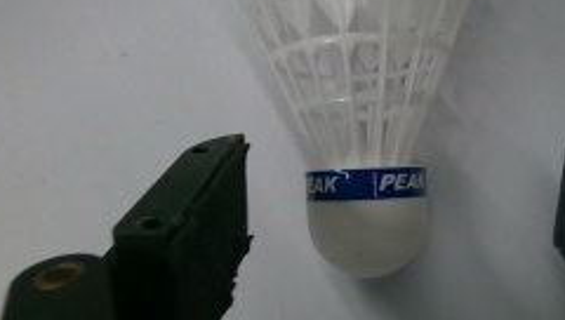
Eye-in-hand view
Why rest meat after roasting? Resting lets the meat hold on to more of its juices when it is cut.
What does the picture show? A white shuttlecock lies on a pale surface with its rounded base pointing down, near dark gripper parts at the edges.
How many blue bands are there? Just one
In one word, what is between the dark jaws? Shuttlecock
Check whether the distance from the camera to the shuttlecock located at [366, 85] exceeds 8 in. no
